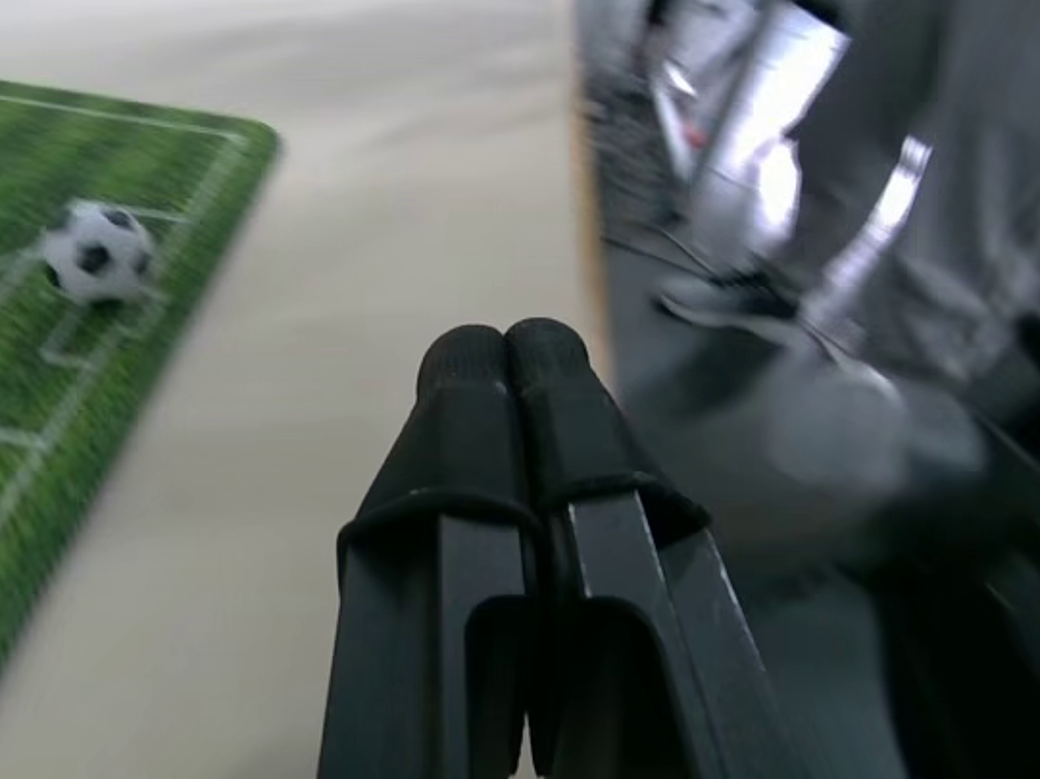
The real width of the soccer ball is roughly 1.0in.
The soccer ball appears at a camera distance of 7.1in.
